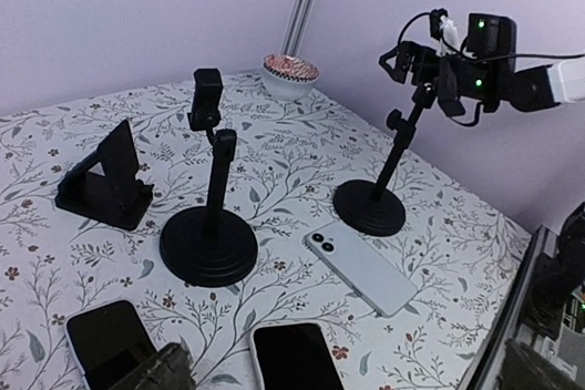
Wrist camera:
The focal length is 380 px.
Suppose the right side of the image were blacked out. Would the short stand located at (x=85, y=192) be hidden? No
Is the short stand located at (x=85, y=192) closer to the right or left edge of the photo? Left
